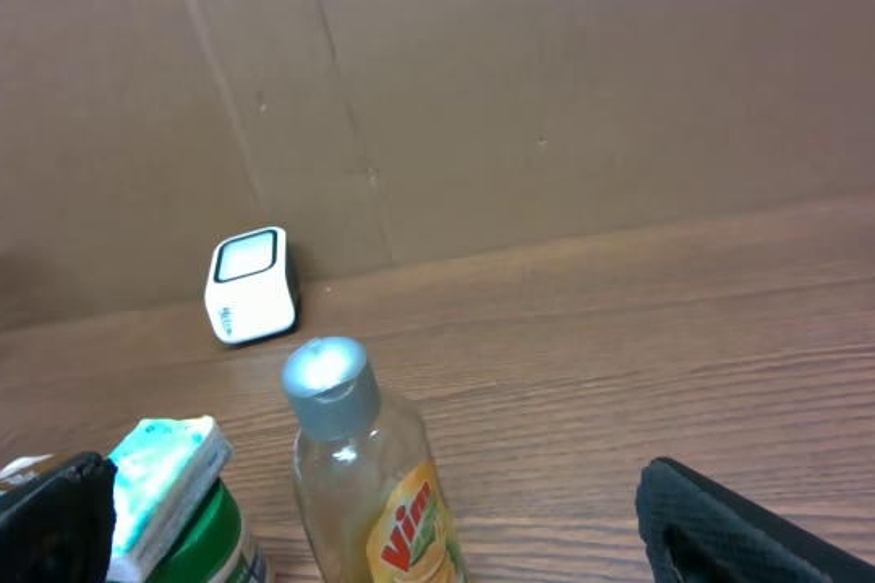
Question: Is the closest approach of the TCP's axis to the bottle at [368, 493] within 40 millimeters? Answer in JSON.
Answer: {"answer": false}

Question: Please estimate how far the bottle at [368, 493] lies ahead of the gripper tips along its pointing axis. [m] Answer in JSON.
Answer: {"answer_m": 0.067}

